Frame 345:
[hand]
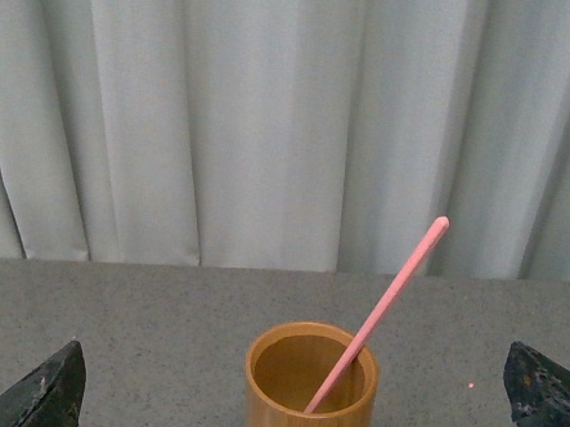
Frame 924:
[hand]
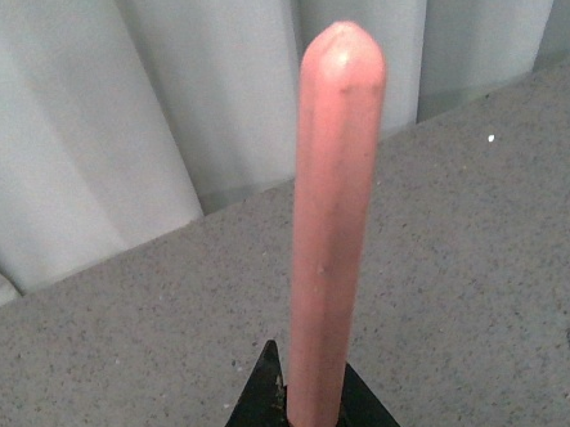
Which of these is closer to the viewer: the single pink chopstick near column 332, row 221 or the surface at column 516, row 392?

The single pink chopstick near column 332, row 221

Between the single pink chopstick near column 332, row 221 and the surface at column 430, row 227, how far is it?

35.4 cm

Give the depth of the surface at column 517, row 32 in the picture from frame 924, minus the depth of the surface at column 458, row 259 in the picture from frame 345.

-20.8 cm

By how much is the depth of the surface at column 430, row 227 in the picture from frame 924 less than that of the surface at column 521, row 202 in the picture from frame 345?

21.8 cm

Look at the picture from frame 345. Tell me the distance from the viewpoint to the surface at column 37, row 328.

51.4 cm

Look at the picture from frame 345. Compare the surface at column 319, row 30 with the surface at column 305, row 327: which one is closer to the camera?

The surface at column 305, row 327

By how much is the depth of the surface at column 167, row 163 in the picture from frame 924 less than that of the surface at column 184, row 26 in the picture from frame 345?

13.0 cm

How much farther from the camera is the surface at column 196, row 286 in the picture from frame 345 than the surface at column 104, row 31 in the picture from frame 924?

29.1 cm

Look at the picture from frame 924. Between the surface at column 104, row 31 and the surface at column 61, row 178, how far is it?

10.8 cm

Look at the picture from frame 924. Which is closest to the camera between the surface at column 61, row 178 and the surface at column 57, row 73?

The surface at column 57, row 73

